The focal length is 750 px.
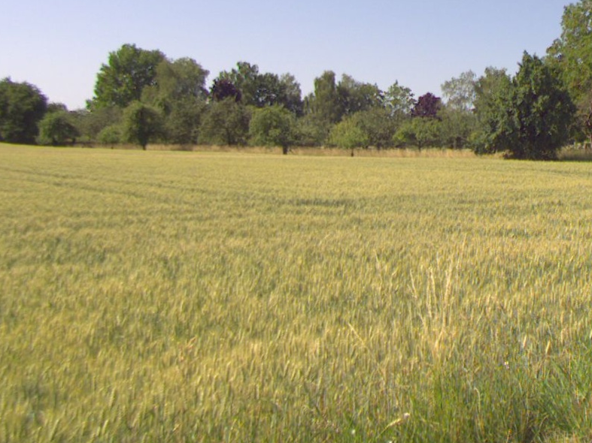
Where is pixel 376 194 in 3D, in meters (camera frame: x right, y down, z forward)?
(2.15, -0.68, 19.59)

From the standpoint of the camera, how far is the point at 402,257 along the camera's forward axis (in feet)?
26.9

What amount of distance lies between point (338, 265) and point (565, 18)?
66584 millimetres

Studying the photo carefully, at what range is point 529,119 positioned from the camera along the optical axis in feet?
163

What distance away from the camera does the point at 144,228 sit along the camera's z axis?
474 inches

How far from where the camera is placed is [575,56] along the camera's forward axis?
63.0 metres

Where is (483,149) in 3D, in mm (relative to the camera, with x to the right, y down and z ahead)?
(13272, -4808, 51394)

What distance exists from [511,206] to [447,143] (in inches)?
2457

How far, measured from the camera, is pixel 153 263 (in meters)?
9.07

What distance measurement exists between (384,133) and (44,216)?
210 ft

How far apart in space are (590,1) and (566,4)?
13.2 ft

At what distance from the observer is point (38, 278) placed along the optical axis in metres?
7.62

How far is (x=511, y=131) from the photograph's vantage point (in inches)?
1963

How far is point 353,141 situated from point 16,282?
60.5 meters

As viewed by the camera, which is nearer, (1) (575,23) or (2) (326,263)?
(2) (326,263)

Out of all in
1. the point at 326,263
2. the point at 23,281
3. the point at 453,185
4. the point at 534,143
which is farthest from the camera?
the point at 534,143

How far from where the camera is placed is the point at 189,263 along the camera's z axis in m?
8.50

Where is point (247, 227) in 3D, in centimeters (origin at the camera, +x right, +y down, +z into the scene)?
(-69, 7, 1154)

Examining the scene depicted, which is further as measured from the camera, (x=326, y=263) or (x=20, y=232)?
(x=20, y=232)

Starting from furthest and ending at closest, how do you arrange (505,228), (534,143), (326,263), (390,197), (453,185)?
(534,143) > (453,185) > (390,197) > (505,228) > (326,263)

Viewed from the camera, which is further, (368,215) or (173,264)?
(368,215)

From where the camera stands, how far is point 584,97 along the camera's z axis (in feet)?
200

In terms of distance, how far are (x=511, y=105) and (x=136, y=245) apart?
4447cm
